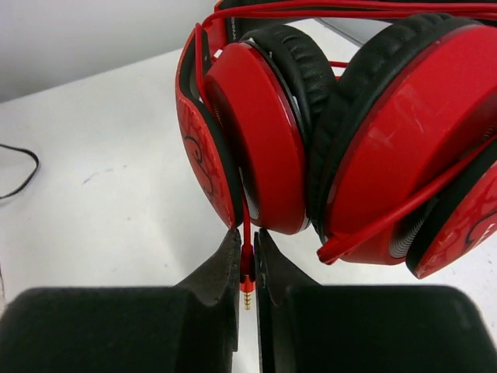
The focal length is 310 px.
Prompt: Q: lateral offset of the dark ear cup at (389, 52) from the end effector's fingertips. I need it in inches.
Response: Probably 1.8 inches right.

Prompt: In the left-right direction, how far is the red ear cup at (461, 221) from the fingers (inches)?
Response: 2.7 inches right, roughly.

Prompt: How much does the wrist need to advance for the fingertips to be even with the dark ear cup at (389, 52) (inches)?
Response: 0.5 inches.

